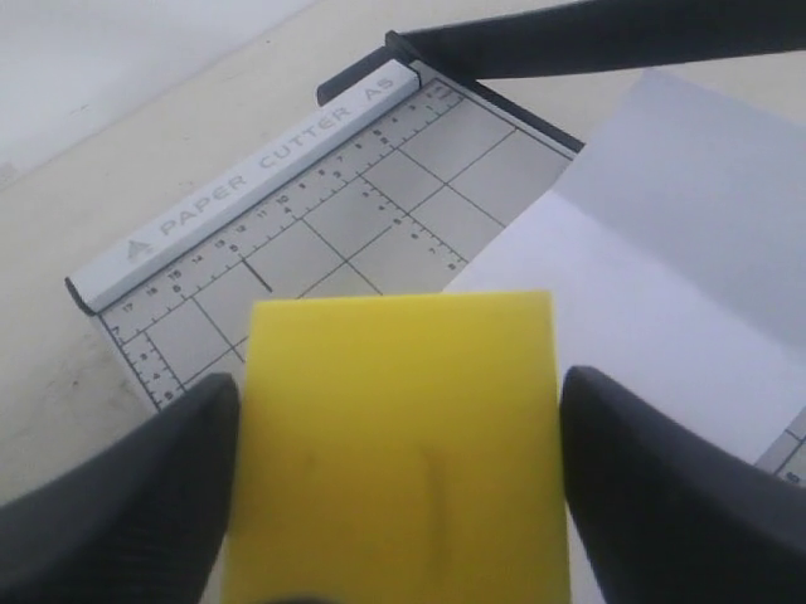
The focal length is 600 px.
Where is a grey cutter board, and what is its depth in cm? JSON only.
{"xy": [393, 213], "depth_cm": 23.3}
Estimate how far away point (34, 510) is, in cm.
7.5
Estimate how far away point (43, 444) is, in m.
0.243
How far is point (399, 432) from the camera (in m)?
0.109
